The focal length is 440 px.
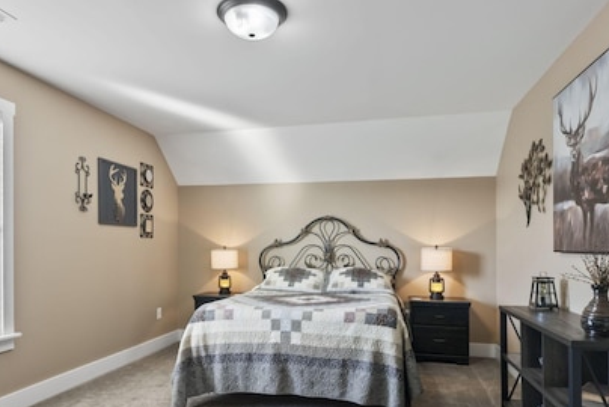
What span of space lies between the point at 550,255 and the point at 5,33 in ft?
12.5

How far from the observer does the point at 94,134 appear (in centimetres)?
399

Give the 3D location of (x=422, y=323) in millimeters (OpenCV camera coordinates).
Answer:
(1202, 1243, 4522)

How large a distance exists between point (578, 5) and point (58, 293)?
155 inches

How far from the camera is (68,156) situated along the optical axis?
3.63 meters

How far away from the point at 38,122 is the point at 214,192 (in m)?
2.43

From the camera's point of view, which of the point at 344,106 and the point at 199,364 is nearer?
the point at 199,364

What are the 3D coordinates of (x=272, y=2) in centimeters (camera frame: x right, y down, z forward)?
(-18, -103, 238)

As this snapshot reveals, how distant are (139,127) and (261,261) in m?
2.07

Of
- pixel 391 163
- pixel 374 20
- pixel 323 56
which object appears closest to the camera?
pixel 374 20

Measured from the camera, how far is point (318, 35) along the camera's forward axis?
2.79 m

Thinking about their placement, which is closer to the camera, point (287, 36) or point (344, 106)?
point (287, 36)

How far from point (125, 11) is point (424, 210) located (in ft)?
12.1

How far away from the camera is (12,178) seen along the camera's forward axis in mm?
3018

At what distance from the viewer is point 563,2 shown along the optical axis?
8.19 ft

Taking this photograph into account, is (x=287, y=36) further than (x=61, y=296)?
No

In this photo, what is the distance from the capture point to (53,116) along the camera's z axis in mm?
3489

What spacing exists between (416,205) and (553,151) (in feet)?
6.67

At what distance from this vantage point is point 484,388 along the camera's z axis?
11.9 feet

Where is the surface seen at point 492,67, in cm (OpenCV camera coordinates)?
(133, -96, 335)

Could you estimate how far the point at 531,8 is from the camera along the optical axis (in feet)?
8.36

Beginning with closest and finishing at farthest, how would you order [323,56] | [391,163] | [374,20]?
[374,20] < [323,56] < [391,163]

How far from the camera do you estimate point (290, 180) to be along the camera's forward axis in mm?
5365
